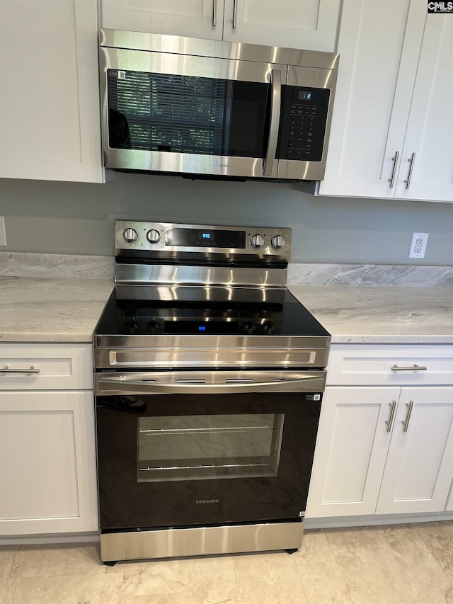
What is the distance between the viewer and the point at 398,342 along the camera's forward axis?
1.54m

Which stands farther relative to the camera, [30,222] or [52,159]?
[30,222]

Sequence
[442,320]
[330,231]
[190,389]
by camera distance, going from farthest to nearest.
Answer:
[330,231]
[442,320]
[190,389]

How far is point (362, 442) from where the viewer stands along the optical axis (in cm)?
167

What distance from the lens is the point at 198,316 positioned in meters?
1.61

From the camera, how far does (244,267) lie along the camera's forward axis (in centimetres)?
189

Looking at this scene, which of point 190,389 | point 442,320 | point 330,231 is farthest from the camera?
point 330,231

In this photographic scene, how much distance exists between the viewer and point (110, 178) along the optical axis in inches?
65.3

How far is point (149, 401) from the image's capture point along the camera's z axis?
1422mm

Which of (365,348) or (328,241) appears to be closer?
(365,348)

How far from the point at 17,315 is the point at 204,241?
79 centimetres

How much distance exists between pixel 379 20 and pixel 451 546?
6.83 feet

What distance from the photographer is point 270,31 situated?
1.47 m

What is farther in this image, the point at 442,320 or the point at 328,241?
the point at 328,241

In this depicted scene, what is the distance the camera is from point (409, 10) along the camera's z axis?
1502 millimetres

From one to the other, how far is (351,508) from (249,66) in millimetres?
1711

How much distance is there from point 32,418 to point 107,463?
0.30m

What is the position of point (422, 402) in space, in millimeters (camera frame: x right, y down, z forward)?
(750, 384, 1650)

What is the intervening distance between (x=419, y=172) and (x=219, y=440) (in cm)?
128

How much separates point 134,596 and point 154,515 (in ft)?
0.90

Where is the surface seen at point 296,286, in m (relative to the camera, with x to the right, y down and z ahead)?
(0.33, -0.07, 2.03)

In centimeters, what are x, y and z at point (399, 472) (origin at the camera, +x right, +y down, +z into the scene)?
(70, 69, 174)

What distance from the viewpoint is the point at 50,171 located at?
1.52m
